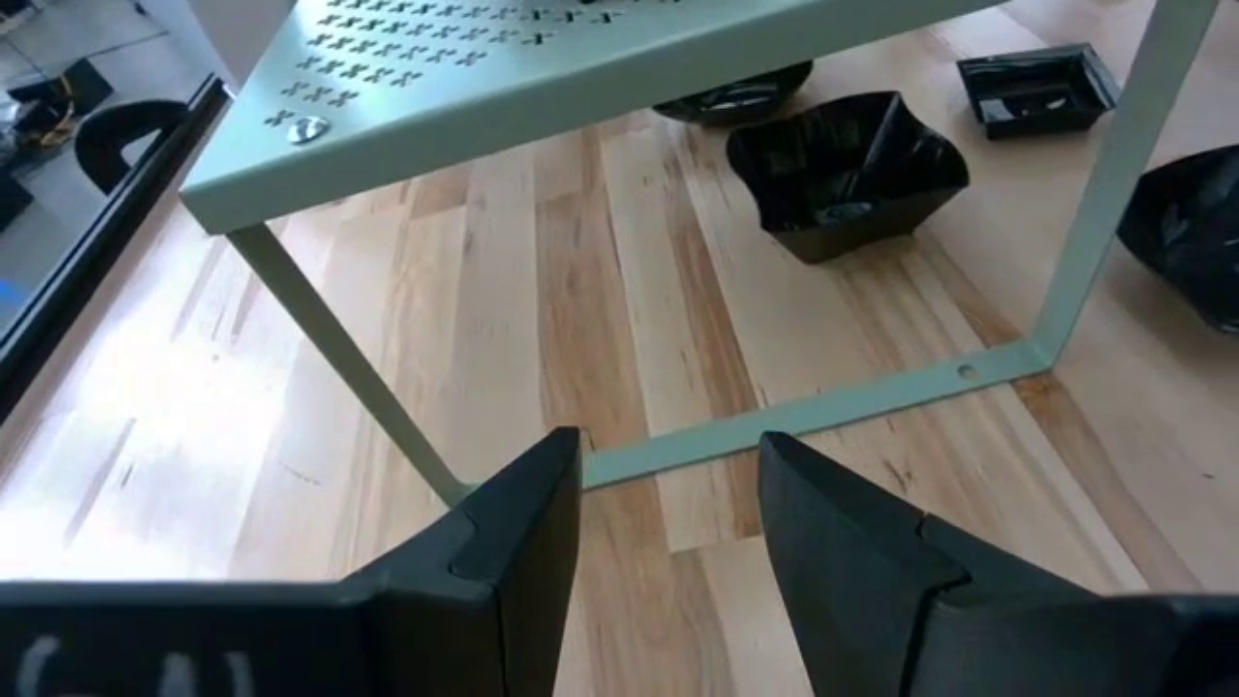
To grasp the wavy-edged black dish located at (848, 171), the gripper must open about 9 cm.
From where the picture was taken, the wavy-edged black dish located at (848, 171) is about 31 cm away.
